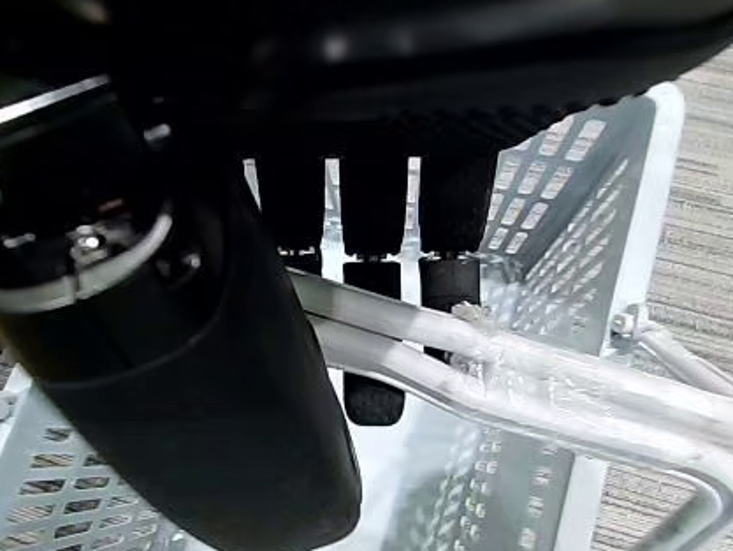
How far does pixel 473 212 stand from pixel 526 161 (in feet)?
0.852

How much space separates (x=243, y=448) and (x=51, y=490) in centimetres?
26.7

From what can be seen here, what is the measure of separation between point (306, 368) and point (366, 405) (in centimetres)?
5.7

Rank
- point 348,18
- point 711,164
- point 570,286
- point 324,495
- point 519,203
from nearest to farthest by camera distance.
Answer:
point 348,18, point 324,495, point 570,286, point 519,203, point 711,164

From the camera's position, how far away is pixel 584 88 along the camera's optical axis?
0.196 feet

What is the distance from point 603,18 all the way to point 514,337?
0.055m

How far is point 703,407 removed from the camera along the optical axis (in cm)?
9.7

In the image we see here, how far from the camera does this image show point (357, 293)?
0.097 m

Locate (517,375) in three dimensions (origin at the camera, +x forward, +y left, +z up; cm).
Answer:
(9.3, -2.6, -1.8)

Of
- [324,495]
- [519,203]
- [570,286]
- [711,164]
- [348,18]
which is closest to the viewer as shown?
[348,18]

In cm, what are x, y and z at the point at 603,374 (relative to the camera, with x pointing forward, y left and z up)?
(9.5, -4.1, -1.7)

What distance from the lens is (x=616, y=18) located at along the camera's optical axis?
0.053 m

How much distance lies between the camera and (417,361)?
9.3 centimetres

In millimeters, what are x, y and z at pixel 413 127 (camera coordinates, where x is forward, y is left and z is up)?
(68, -6, 18)

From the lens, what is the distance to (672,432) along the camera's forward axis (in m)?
0.097

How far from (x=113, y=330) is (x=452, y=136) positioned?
50mm

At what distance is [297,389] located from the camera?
7.5 cm

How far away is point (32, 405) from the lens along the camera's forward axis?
24.2 centimetres

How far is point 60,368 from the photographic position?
57mm

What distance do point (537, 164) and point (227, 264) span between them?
0.341 meters

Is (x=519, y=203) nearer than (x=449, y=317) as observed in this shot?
No

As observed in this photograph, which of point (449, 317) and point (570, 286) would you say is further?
point (570, 286)

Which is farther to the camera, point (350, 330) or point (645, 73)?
point (350, 330)
